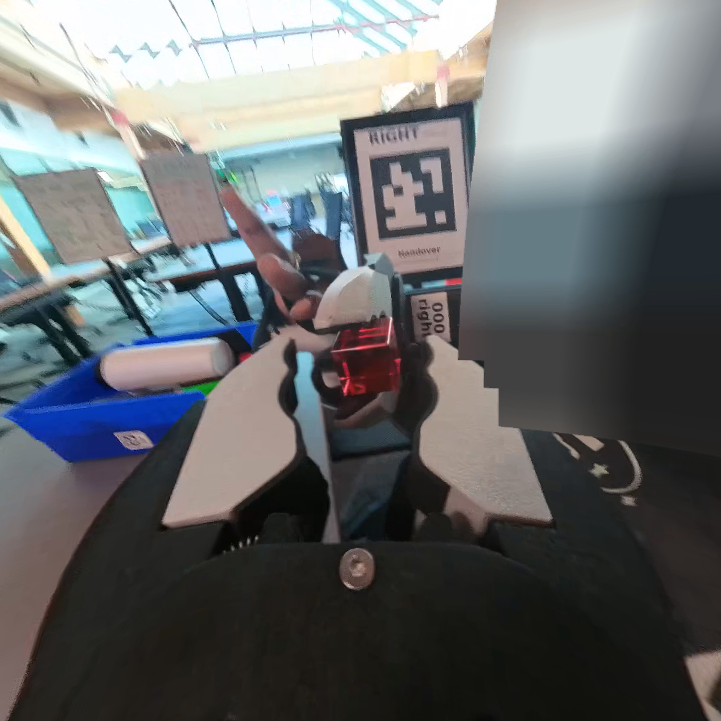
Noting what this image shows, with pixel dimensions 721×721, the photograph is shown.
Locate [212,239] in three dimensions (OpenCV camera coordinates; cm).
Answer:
(-66.0, -54.0, 134.8)

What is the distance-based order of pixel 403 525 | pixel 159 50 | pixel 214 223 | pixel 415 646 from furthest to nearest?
1. pixel 159 50
2. pixel 214 223
3. pixel 403 525
4. pixel 415 646

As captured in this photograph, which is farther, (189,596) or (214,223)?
(214,223)

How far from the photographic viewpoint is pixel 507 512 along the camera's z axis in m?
0.061

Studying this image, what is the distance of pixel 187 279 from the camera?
5.457 ft

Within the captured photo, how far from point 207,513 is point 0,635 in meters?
0.403

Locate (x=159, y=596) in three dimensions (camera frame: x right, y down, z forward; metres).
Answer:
(-0.031, 0.036, 0.047)

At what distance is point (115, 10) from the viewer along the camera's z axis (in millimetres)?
3902

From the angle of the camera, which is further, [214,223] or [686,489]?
[214,223]

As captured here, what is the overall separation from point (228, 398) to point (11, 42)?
22.614 feet

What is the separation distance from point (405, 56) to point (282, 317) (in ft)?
21.828

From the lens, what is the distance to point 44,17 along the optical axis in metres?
3.962

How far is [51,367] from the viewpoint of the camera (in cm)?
281.9

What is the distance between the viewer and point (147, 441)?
1.384ft

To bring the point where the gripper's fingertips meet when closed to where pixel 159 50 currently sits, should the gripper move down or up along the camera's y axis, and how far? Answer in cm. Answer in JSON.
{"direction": "up", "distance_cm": 451.3}

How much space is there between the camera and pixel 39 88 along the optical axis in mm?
4529

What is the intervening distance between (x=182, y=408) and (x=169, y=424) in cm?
4.4

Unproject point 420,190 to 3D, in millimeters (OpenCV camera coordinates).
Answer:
(113, -321, 573)

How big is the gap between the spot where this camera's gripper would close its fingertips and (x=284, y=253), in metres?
0.089

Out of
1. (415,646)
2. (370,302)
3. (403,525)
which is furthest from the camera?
(403,525)

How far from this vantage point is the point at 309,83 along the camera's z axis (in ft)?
15.819

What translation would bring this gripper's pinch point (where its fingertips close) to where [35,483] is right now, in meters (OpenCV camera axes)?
(-0.457, 0.182, 0.283)

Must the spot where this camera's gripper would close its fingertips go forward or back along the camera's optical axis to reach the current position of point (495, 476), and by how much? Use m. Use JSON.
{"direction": "back", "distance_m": 0.076}

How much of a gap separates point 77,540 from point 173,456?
41.2cm

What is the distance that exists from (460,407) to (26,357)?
15.294 feet

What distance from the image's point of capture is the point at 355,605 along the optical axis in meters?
0.045

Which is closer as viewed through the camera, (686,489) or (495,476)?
(495,476)
